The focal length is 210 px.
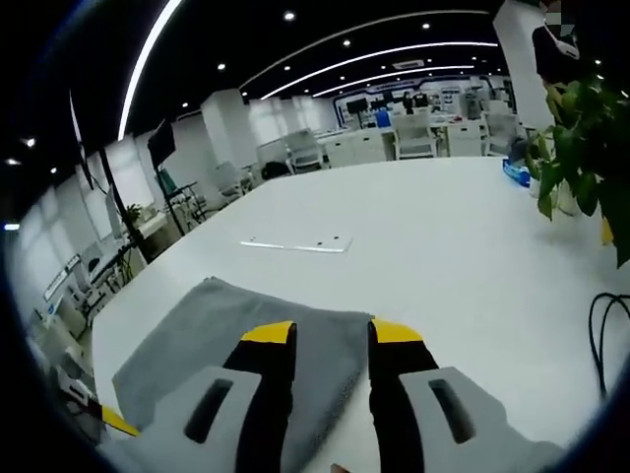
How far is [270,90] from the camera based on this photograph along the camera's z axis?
186.36 inches

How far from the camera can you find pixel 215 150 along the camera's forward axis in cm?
392.0

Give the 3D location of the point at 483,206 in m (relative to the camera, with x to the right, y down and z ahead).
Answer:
(0.325, -0.049, 0.338)

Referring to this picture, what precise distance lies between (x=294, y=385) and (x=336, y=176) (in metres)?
0.749

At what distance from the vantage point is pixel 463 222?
1.052 feet

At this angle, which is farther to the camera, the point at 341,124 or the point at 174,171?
the point at 341,124

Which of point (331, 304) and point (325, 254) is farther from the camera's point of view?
point (325, 254)

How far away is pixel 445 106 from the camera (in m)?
4.353

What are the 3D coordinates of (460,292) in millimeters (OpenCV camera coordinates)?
(162, 75, 206)

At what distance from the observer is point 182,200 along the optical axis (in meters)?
2.050

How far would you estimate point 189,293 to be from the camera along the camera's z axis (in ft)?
1.177

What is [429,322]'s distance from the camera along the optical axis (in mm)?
190

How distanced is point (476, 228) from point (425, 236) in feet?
0.327

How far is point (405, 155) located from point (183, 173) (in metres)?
4.488

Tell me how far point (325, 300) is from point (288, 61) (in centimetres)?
513.0

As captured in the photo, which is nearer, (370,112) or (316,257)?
(316,257)

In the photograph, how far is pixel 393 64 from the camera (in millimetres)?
4344
